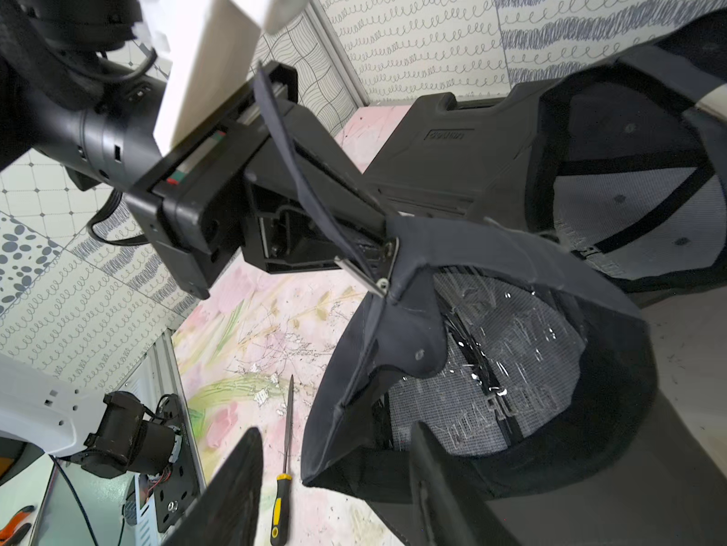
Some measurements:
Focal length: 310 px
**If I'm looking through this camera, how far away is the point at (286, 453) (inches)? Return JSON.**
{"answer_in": 14.6}

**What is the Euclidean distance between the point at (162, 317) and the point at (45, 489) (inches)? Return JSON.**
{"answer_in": 14.8}

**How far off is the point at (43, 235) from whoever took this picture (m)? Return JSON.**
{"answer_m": 0.494}

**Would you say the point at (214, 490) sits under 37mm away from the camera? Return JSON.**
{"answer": false}

